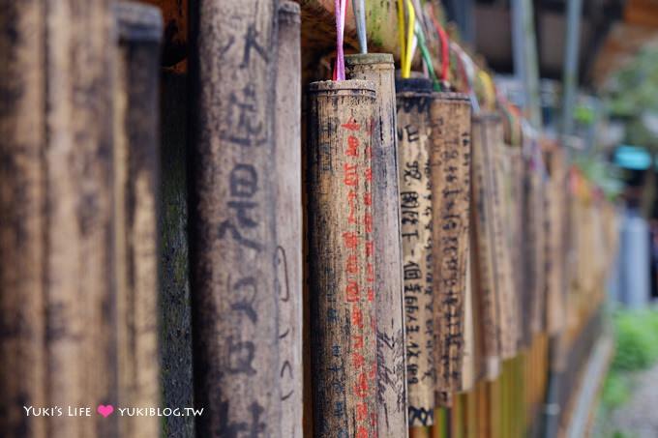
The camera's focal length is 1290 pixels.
Question: Guess the length of the bamboo wishing tube @ x=416, y=244. Use metres.
Answer: 0.290 metres

